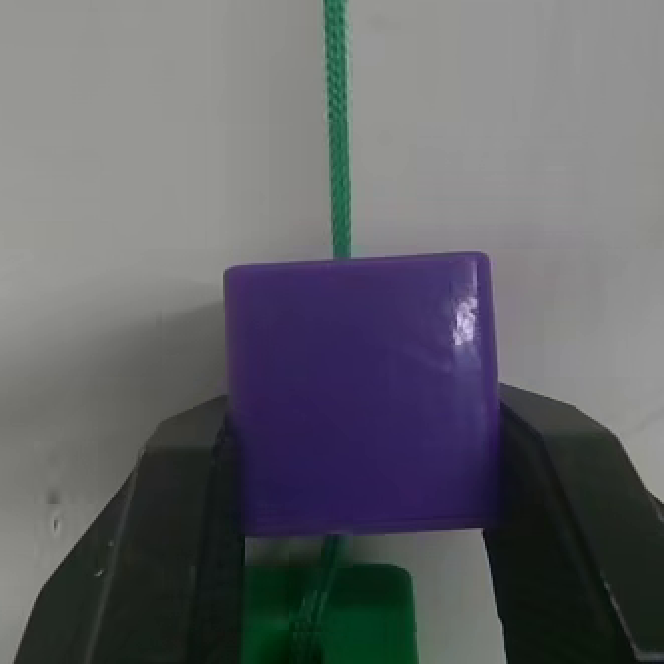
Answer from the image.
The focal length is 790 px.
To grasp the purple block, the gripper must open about 2.8 centimeters.
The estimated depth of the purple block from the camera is 8.3 centimeters.
